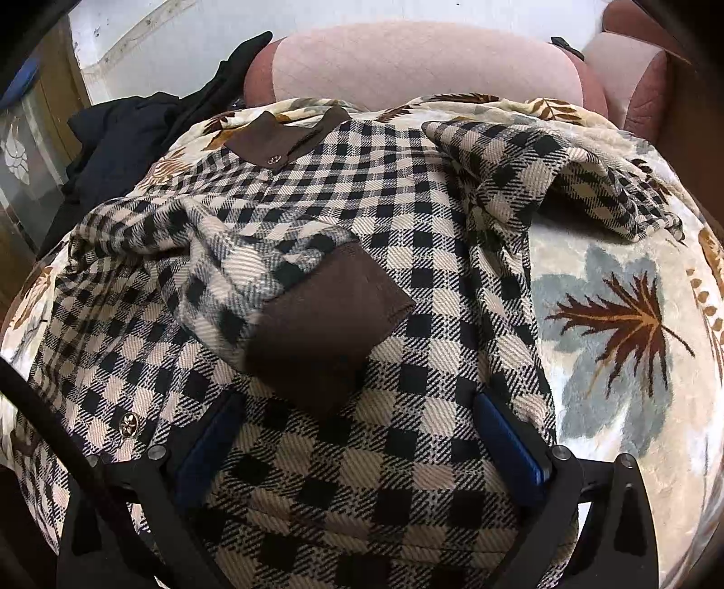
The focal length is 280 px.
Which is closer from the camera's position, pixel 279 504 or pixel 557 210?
pixel 279 504

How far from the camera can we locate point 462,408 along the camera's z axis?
9.7 cm

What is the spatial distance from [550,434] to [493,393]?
0.031m

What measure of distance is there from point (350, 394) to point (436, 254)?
0.286 ft

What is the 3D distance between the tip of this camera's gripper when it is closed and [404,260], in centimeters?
6.9

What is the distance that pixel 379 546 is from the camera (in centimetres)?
6.9

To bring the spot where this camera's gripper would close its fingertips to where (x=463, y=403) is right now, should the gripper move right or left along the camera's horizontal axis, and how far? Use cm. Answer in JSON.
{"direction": "right", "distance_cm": 4.0}

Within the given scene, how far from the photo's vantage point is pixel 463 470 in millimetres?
82

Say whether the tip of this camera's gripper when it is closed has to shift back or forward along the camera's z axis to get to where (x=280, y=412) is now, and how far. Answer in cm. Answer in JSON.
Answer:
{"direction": "back", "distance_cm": 2.8}

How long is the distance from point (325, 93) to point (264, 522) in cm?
58.8

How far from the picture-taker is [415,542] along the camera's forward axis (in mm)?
69

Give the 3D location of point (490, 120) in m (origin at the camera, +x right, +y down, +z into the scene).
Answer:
(0.192, -0.274, 0.296)

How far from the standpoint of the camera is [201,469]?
0.212 ft

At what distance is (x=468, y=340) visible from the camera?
4.51 inches

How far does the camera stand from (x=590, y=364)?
98 mm

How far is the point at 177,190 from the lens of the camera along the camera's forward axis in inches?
11.07

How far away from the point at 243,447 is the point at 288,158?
262mm

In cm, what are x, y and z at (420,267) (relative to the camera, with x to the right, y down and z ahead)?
(3.3, -2.2, 14.0)

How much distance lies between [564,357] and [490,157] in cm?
11.1

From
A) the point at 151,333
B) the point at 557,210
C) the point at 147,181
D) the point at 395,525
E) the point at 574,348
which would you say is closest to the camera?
the point at 395,525

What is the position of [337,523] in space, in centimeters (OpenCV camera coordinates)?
(-0.7, 7.2, 7.4)

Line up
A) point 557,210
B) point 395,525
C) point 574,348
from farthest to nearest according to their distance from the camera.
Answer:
1. point 557,210
2. point 574,348
3. point 395,525

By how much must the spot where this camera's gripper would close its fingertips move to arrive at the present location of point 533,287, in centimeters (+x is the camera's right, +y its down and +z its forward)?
(9.7, -4.9, 0.2)

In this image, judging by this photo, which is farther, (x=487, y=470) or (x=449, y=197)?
(x=449, y=197)

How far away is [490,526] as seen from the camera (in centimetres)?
6.7

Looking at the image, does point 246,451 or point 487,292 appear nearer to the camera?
point 246,451
